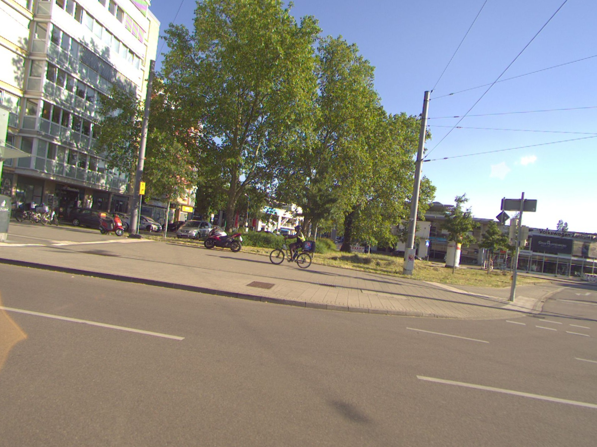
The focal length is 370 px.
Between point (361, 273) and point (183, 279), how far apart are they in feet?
33.9

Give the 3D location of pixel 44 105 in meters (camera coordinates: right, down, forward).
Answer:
(-19.62, -8.75, 29.20)

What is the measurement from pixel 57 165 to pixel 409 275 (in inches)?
1082

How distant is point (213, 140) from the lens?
3839 centimetres

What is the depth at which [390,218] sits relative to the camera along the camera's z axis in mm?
37167

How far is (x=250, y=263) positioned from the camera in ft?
51.9

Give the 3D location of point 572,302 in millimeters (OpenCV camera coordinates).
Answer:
(14196, 3948, 18582)

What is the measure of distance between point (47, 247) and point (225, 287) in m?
7.90

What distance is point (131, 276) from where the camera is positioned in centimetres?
877

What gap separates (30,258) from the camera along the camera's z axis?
9472mm

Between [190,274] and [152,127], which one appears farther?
[152,127]

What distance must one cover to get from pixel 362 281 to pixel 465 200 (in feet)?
51.0

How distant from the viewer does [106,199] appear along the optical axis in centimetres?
3770

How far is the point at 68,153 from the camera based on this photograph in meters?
30.2

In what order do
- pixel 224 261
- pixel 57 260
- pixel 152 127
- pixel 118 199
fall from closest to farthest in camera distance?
pixel 57 260 < pixel 224 261 < pixel 152 127 < pixel 118 199

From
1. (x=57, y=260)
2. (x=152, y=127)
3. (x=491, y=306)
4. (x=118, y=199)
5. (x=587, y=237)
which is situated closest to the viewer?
(x=57, y=260)

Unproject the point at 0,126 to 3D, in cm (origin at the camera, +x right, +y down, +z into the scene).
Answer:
(-963, -303, 1225)

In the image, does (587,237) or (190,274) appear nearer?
(190,274)

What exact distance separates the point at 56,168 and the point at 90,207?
6.50m

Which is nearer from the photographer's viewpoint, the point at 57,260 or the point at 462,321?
the point at 462,321

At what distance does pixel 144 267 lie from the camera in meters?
10.7

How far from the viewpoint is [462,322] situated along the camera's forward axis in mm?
8996

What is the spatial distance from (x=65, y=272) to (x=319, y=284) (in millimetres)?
7417
